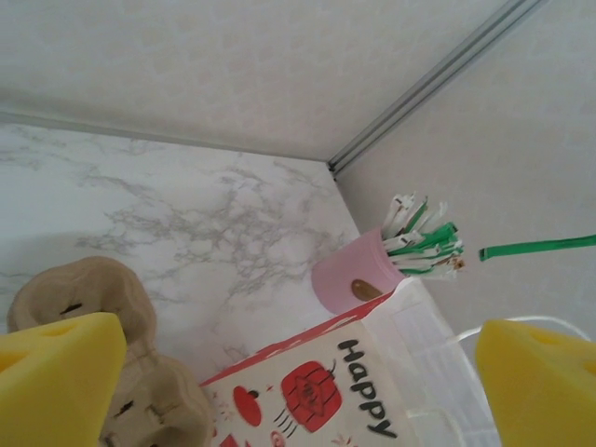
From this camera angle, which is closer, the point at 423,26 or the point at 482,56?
the point at 423,26

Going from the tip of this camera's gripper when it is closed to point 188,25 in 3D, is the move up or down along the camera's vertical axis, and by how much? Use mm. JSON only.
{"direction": "up", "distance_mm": 267}

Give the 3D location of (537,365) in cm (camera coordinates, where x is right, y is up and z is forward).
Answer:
(4.8, -2.9, 7.2)

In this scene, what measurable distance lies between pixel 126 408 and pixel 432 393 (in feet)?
0.935

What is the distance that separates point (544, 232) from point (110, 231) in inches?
27.04

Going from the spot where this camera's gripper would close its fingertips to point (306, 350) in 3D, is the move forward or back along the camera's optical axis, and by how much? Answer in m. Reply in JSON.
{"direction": "forward", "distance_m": 0.177}

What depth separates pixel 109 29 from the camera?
15.98 inches

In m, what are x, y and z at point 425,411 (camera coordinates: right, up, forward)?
(0.078, -0.115, 0.219)

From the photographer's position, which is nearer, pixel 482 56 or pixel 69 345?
pixel 69 345

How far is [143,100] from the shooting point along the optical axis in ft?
1.703

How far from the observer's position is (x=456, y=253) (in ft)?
1.690

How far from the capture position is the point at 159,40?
17.39 inches

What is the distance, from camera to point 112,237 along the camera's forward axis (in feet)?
1.461

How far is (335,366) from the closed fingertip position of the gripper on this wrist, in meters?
0.179

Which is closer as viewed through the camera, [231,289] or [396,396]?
[396,396]

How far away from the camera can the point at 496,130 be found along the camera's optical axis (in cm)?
67.8

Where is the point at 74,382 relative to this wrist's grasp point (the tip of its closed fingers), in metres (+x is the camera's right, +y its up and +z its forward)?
(-0.048, -0.004, -0.018)

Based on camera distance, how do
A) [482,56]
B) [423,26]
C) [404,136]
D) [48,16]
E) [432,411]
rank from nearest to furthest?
[432,411] < [48,16] < [423,26] < [482,56] < [404,136]

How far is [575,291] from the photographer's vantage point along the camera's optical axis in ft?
1.976

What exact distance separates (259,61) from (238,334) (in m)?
0.391

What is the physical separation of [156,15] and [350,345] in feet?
1.343

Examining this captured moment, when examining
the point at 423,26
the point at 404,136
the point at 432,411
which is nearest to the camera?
the point at 432,411

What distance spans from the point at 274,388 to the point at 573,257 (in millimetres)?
574

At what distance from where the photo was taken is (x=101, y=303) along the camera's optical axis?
0.369 m

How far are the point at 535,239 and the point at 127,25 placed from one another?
705mm

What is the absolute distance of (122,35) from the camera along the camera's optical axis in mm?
418

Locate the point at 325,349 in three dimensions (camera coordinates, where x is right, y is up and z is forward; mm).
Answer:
(21, -92, 262)
